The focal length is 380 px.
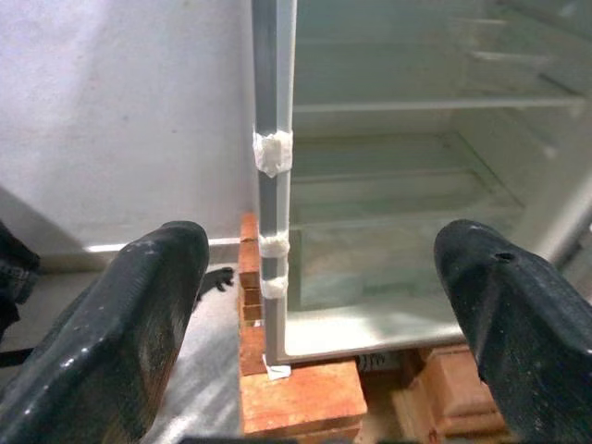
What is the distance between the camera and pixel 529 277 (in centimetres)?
6.9

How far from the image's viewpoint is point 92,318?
2.31 inches

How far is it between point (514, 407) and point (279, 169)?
0.363 metres

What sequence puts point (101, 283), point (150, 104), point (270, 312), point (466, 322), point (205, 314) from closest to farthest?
point (101, 283)
point (466, 322)
point (270, 312)
point (150, 104)
point (205, 314)

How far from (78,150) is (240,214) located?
40.9 centimetres

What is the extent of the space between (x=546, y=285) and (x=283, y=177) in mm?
367

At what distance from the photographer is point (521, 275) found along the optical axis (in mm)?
70

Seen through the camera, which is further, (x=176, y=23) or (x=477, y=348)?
(x=176, y=23)

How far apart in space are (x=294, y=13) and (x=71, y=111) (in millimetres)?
652

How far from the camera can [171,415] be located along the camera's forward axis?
77.8cm

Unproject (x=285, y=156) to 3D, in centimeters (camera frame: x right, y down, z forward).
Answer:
(-1.4, -7.0, 40.3)

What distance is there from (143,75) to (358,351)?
67.3cm

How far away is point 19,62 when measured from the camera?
0.695 m

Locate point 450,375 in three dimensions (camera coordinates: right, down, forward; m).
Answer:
(0.294, 0.295, 0.716)

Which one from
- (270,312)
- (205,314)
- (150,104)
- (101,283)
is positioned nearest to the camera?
(101,283)

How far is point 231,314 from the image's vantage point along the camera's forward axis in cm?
93.7

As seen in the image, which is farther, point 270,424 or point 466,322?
point 270,424

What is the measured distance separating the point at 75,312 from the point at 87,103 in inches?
33.26

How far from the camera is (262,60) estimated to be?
33.8cm

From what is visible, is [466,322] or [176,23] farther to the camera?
[176,23]

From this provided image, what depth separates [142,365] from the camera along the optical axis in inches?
2.54

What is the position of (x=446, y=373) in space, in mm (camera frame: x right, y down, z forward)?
(283, 289, 710)

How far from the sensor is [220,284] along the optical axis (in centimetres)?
99.4
